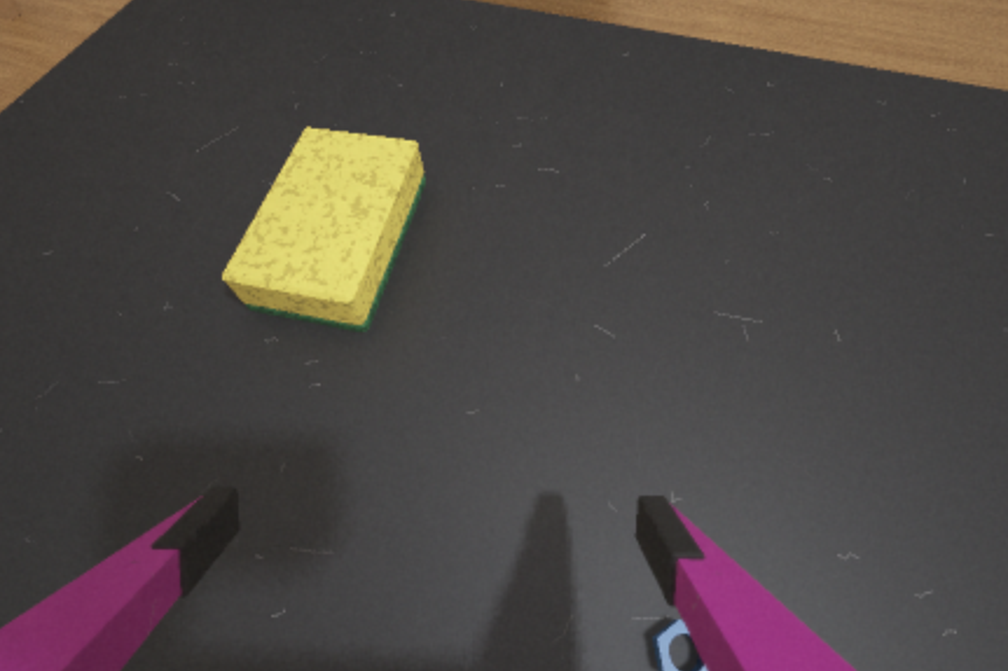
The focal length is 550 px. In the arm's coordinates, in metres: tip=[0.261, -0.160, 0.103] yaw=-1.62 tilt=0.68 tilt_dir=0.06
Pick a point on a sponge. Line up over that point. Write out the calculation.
Sponge: at (330, 230)
Going straight down, the gripper lands at: (464, 546)
Gap right in the picture: about -0.059 m
Gap up in the picture: about 0.122 m
Picture right, in the arm's axes = (cos(yaw), sin(yaw)) = (cos(-1.62), sin(-1.62)) = (-0.049, -0.999)
Picture up, in the arm's axes = (-sin(yaw), cos(yaw)) = (0.999, -0.049)
Move = gap right * picture right + gap up * picture up = -0.059 * (-0.049, -0.999) + 0.122 * (0.999, -0.049) = (0.125, 0.053) m
Goal = tip + move = (0.261, -0.160) + (0.125, 0.053) = (0.386, -0.107) m
Length of the move = sqrt(0.125^2 + 0.053^2) = 0.136 m
Lined up to begin with (within 0.02 m)? 0.136 >= 0.02, so no
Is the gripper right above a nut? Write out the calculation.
Nut: at (665, 662)
Going straight down, the gripper lands at: (464, 546)
Gap right in the picture: about 0.065 m
Gap up in the picture: about -0.034 m
Picture right, in the arm's axes = (cos(yaw), sin(yaw)) = (cos(-1.62), sin(-1.62)) = (-0.049, -0.999)
Picture up, in the arm's axes = (-sin(yaw), cos(yaw)) = (0.999, -0.049)
Move = gap right * picture right + gap up * picture up = 0.065 * (-0.049, -0.999) + (-0.034) * (0.999, -0.049) = (-0.037, -0.063) m
Goal = tip + move = (0.261, -0.160) + (-0.037, -0.063) = (0.224, -0.223) m
Length of the move = sqrt((-0.037)^2 + (-0.063)^2) = 0.073 m
Lined up (within 0.02 m)? 0.073 >= 0.02, so no
